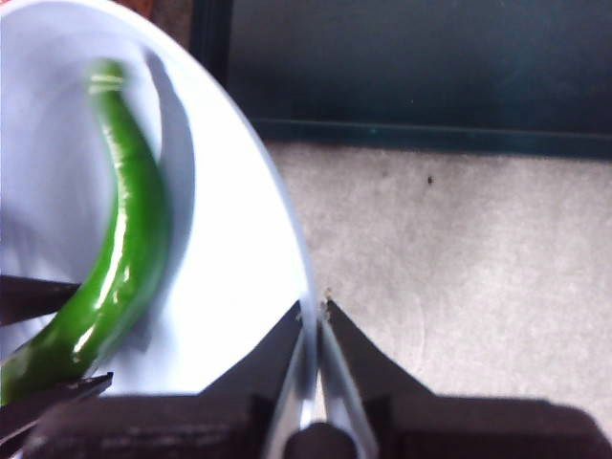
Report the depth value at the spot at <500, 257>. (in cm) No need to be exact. 21
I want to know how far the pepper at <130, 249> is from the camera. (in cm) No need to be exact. 16
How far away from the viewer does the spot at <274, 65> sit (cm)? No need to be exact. 25
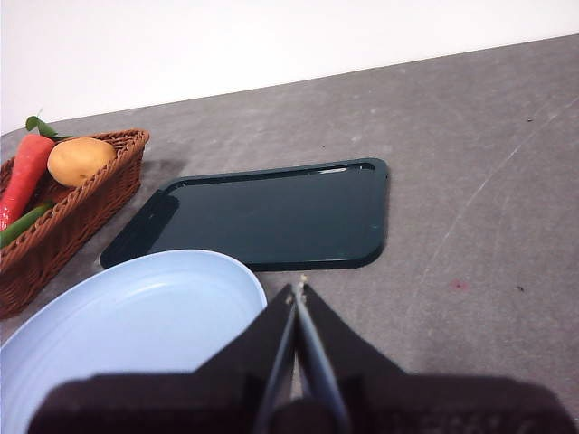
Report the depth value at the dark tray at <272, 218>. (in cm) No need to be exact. 39
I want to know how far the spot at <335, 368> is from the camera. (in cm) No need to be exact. 8
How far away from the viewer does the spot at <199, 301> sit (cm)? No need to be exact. 32
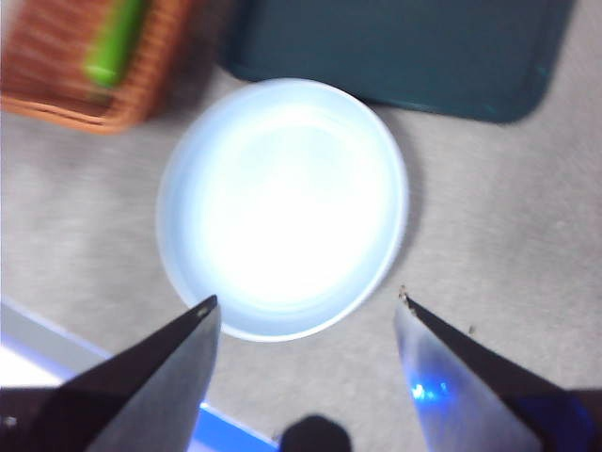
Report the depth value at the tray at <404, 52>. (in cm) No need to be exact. 33
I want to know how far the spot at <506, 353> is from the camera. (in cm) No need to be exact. 28
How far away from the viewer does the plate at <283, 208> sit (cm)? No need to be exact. 34
